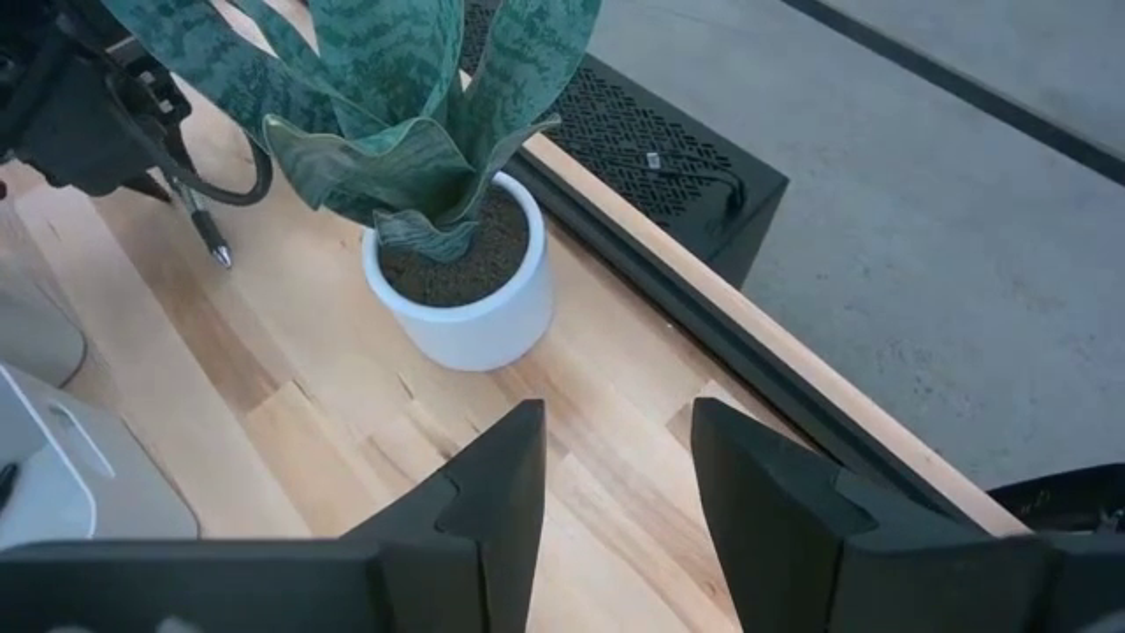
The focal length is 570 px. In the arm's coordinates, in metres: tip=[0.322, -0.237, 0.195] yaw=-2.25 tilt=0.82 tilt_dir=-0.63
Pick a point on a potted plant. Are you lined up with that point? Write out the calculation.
Potted plant: at (412, 129)
Where the gripper would land if it went straight down: (601, 535)
Gap right in the image ≈ -0.056 m
Gap up in the image ≈ 0.091 m
Image right, in the arm's axes = (cos(yaw), sin(yaw)) = (cos(-2.25), sin(-2.25)) = (-0.628, -0.778)
Image up, in the arm's axes = (-sin(yaw), cos(yaw)) = (0.778, -0.628)
Move = gap right * image right + gap up * image up = -0.056 * (-0.628, -0.778) + 0.091 * (0.778, -0.628) = (0.106, -0.014) m
Goal = tip + move = (0.322, -0.237) + (0.106, -0.014) = (0.428, -0.251) m
Distance to move = sqrt(0.106^2 + (-0.014)^2) = 0.107 m
Lined up (within 0.02 m)? 0.107 >= 0.02, so no
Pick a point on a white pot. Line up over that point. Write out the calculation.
White pot: at (475, 336)
Where the gripper would land if it went straight down: (601, 535)
Gap right in the image ≈ -0.064 m
Gap up in the image ≈ 0.094 m
Image right, in the arm's axes = (cos(yaw), sin(yaw)) = (cos(-2.25), sin(-2.25)) = (-0.628, -0.778)
Image up, in the arm's axes = (-sin(yaw), cos(yaw)) = (0.778, -0.628)
Move = gap right * image right + gap up * image up = -0.064 * (-0.628, -0.778) + 0.094 * (0.778, -0.628) = (0.113, -0.009) m
Goal = tip + move = (0.322, -0.237) + (0.113, -0.009) = (0.435, -0.246) m
Distance to move = sqrt(0.113^2 + (-0.009)^2) = 0.113 m
Lined up already (within 0.02 m)? 0.113 >= 0.02, so no
